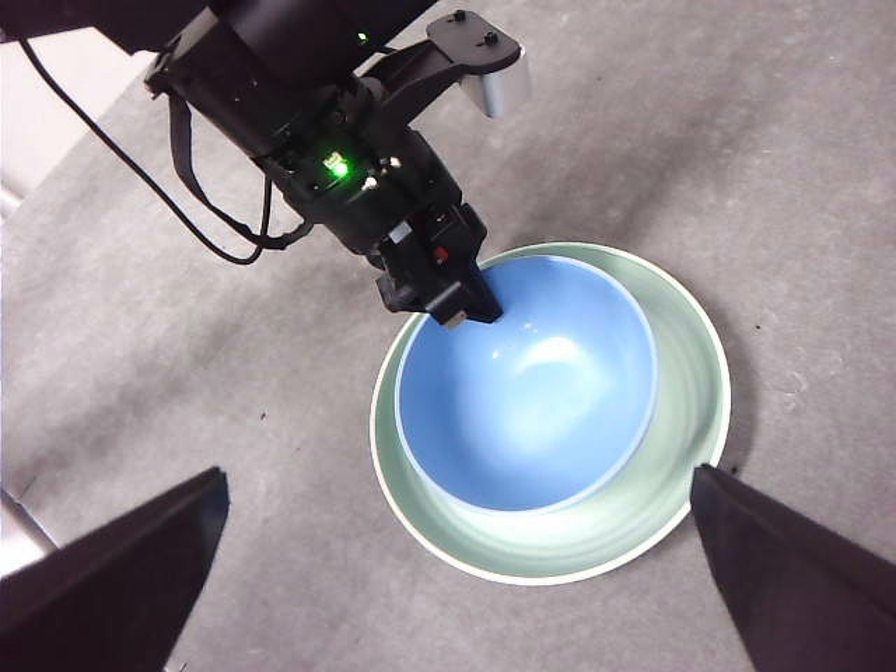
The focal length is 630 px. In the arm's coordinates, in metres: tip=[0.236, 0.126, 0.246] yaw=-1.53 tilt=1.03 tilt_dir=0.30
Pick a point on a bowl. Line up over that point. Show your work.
Bowl: pixel (525, 385)
Spot straight below the gripper: (644, 655)
Gap right in the image ≈ -0.044 m
Gap up in the image ≈ 0.144 m
Image right, in the arm's axes = (cos(yaw), sin(yaw)) = (cos(-1.53), sin(-1.53)) = (0.041, -0.999)
Image up, in the arm's axes = (-sin(yaw), cos(yaw)) = (0.999, 0.041)
Move = gap right * image right + gap up * image up = -0.044 * (0.041, -0.999) + 0.144 * (0.999, 0.041) = (0.142, 0.050) m
Goal = tip + move = (0.236, 0.126) + (0.142, 0.050) = (0.378, 0.176) m
Distance to move = sqrt(0.142^2 + 0.050^2) = 0.151 m
Lined up before the move (within 0.02 m)? 0.151 >= 0.02, so no
